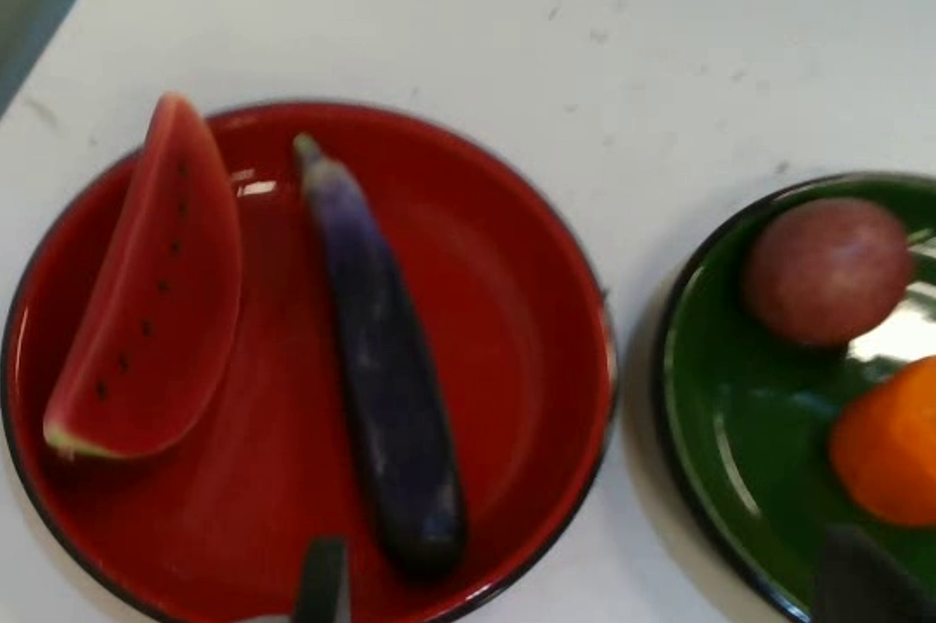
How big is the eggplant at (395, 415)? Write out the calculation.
Physical size ≈ 17.8 cm
Edge pixels: (340, 163), (431, 575)
Apparent size = sqrt((431 - 340)^2 + (575 - 163)^2) = 422 px
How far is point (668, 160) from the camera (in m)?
0.50
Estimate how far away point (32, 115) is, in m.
0.51
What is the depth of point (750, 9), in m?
0.54
